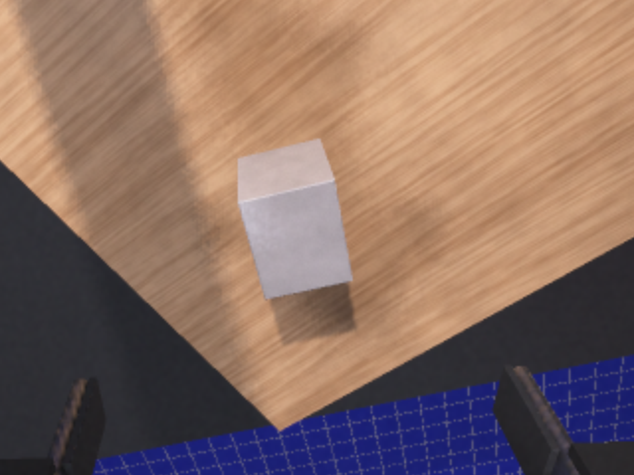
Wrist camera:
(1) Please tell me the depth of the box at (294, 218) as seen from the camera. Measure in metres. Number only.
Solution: 0.334
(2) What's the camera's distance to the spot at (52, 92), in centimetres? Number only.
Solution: 35.5
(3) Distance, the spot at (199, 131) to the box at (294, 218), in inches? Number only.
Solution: 3.7
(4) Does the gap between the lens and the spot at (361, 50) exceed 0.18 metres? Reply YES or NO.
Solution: YES
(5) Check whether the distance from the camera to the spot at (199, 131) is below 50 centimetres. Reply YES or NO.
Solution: YES
